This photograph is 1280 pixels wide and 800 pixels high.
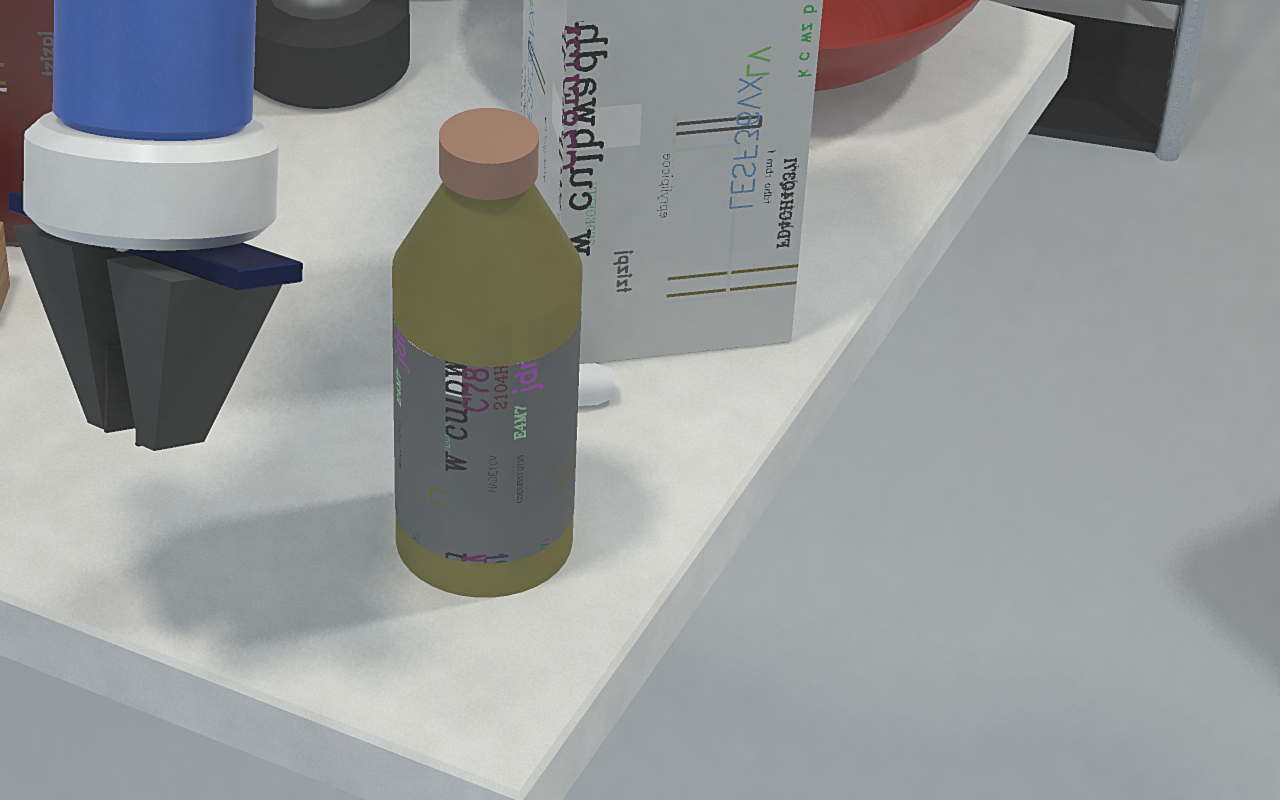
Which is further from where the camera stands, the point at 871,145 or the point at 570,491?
the point at 871,145

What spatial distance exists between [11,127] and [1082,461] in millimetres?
1438

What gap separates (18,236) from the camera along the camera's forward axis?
2.868ft

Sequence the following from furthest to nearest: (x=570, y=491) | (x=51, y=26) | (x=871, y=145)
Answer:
(x=871, y=145)
(x=51, y=26)
(x=570, y=491)

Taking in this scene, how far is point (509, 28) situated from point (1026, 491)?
46.70 inches

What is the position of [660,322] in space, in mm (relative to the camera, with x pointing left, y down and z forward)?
(-7, -28, 1057)

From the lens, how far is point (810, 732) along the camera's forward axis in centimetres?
212.5

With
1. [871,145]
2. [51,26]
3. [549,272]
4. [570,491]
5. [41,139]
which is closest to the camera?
[41,139]

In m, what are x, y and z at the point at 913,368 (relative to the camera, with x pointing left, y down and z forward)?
(-0.227, -0.026, 2.461)

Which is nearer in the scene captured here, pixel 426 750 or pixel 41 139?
pixel 41 139

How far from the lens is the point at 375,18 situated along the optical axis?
1172 millimetres

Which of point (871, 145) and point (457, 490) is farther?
point (871, 145)

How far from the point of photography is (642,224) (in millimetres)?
1028

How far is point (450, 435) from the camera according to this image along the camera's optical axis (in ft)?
3.031

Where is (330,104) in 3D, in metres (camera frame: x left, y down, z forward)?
(0.123, -0.118, 1.178)

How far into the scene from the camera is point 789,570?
2259 mm

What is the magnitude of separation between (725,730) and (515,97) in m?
1.001

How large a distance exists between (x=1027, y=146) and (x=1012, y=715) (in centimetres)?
74.5

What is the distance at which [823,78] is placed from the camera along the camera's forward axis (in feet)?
3.808

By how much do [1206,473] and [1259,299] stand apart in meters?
0.250

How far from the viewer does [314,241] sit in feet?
3.654

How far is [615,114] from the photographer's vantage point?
996 millimetres

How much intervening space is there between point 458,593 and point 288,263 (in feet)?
0.578
